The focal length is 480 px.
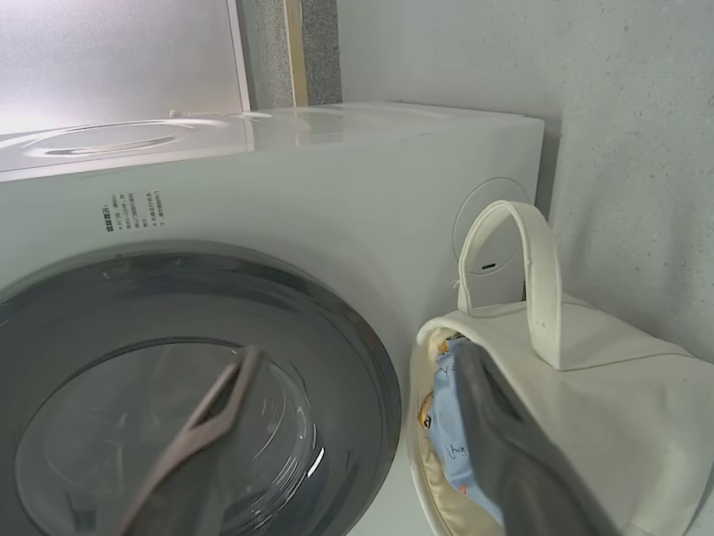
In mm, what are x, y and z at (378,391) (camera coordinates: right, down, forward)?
(24, 138, 524)

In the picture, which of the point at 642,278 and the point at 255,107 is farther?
the point at 255,107

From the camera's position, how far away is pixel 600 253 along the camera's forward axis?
0.538 meters

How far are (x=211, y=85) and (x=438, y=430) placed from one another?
45.02 inches

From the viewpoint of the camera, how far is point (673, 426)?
1.301 ft

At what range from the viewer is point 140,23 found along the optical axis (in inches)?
48.08

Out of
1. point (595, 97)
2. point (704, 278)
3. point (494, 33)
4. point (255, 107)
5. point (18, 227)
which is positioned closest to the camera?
point (18, 227)

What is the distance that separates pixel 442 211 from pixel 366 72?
0.572 m

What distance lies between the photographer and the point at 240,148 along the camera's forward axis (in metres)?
0.450

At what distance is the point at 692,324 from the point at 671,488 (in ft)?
0.506

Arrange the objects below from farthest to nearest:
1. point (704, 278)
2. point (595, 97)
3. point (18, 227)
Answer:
point (595, 97), point (704, 278), point (18, 227)

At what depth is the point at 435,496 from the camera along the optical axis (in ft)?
1.961

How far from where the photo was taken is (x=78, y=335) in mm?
396

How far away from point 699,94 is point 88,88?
4.287 feet

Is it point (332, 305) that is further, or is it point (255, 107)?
point (255, 107)

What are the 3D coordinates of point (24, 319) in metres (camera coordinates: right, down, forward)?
(-0.255, 0.040, 0.361)

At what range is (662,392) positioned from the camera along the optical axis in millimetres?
392

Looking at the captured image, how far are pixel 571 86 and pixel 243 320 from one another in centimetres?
43.8

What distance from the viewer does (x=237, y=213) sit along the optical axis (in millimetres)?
437

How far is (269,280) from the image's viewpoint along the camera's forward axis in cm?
42.2

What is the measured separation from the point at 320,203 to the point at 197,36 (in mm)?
1052

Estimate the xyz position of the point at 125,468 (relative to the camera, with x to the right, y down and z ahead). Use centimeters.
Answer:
(-25.6, 22.2, 51.6)

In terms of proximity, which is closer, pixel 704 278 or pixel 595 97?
pixel 704 278
